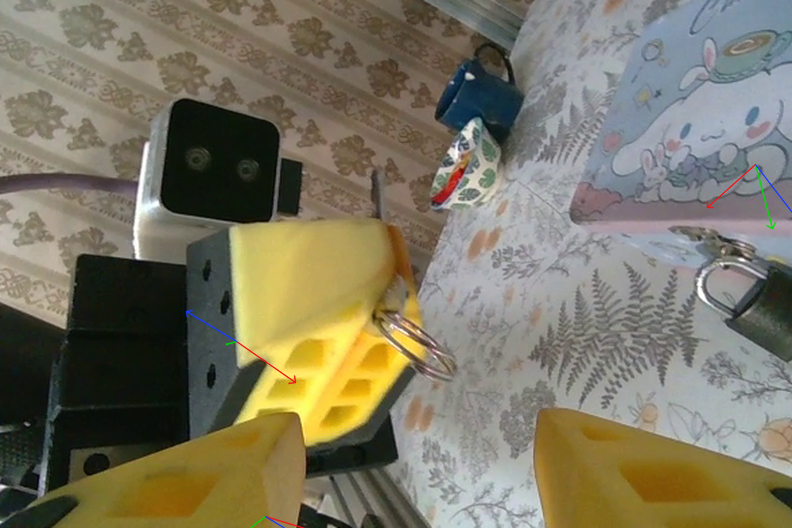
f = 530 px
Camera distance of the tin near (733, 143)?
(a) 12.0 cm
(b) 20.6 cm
(b)
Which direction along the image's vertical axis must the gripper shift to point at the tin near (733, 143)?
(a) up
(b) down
(a)
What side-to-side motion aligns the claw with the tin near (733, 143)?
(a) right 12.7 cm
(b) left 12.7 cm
(a)
